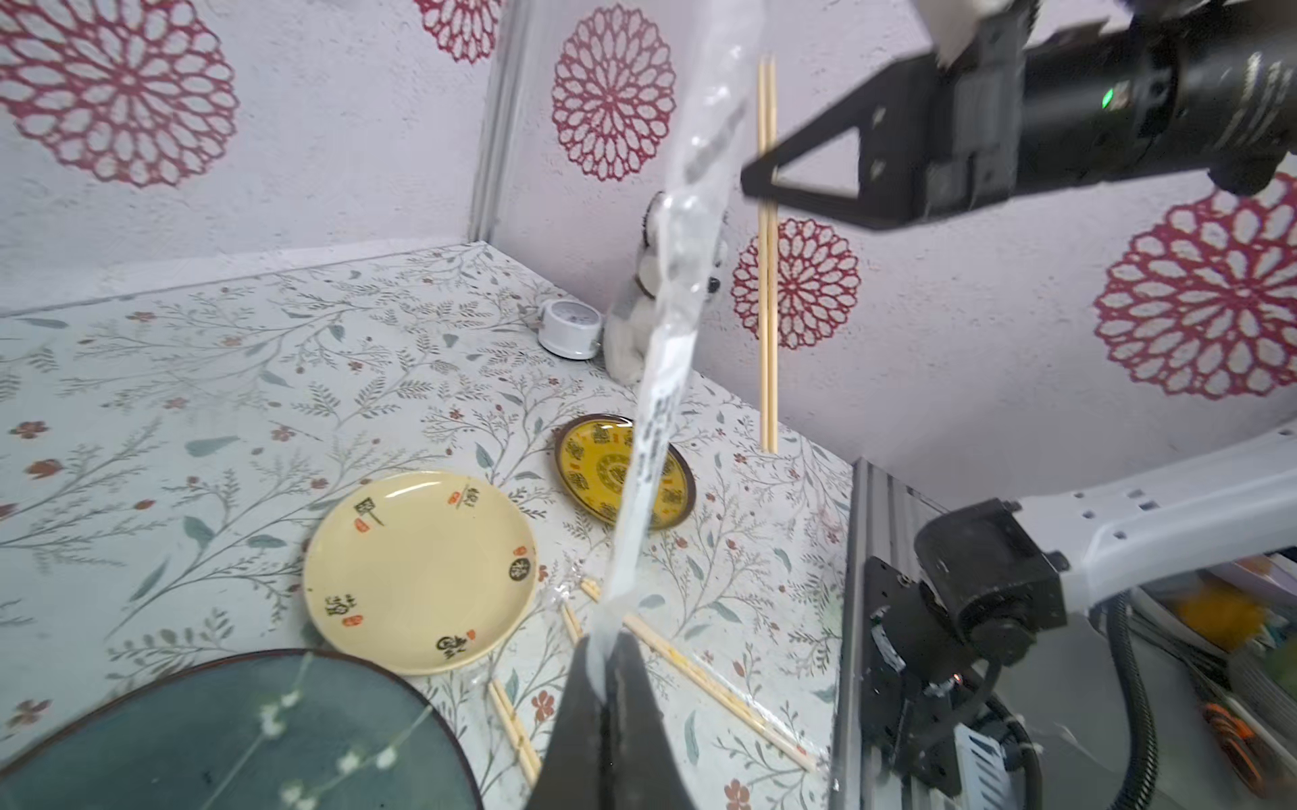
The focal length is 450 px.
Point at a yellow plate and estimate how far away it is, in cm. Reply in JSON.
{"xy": [421, 555], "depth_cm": 32.8}
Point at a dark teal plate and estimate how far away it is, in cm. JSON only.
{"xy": [290, 730], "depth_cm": 22.2}
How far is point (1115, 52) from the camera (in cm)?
17.1
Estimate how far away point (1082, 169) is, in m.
0.185
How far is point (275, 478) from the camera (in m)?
0.342
